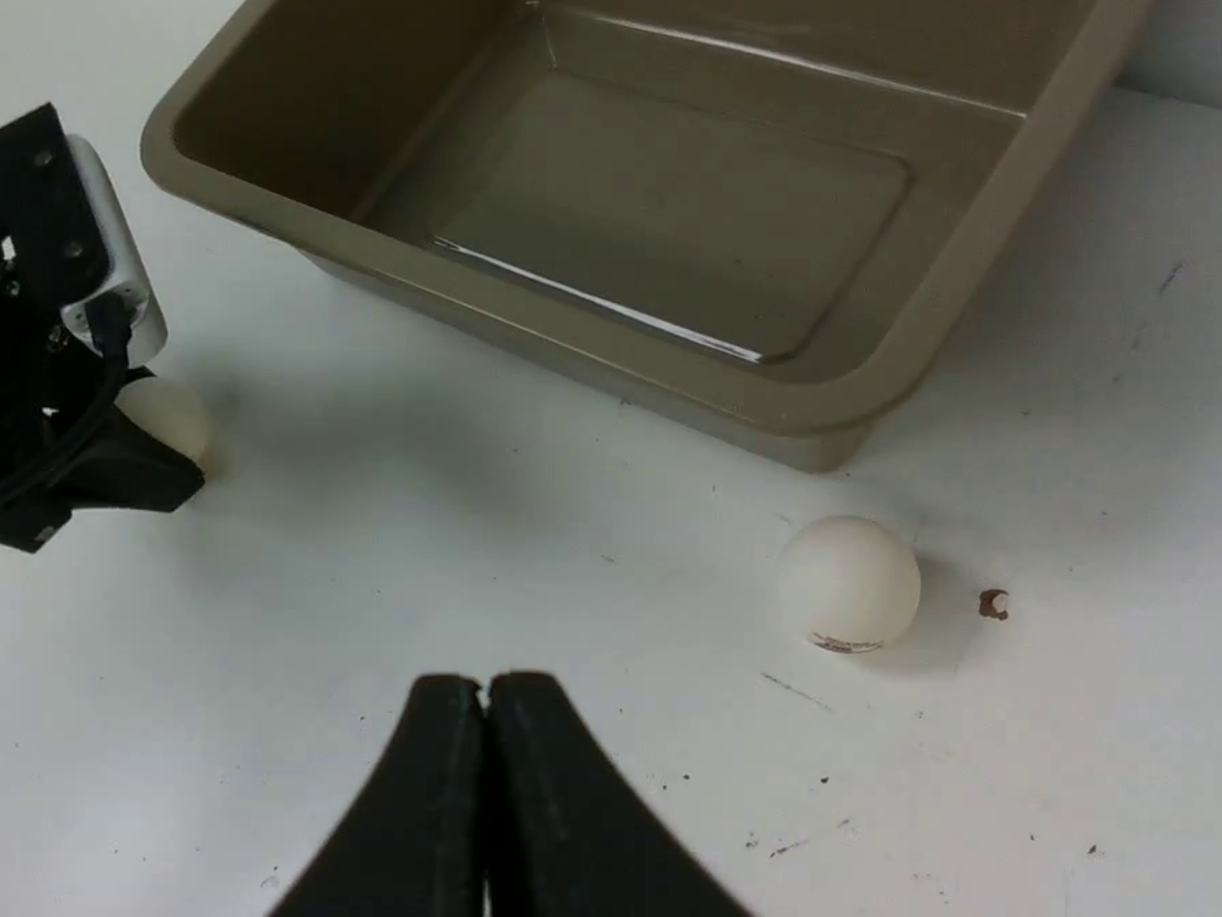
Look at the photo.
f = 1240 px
What's the white table tennis ball at (850, 572)'s width in centimeters? Number only.
3.9

Any idea how far the white table tennis ball at (850, 572) is from the small brown crumb at (996, 596) in centimeters? Number only.
5.7

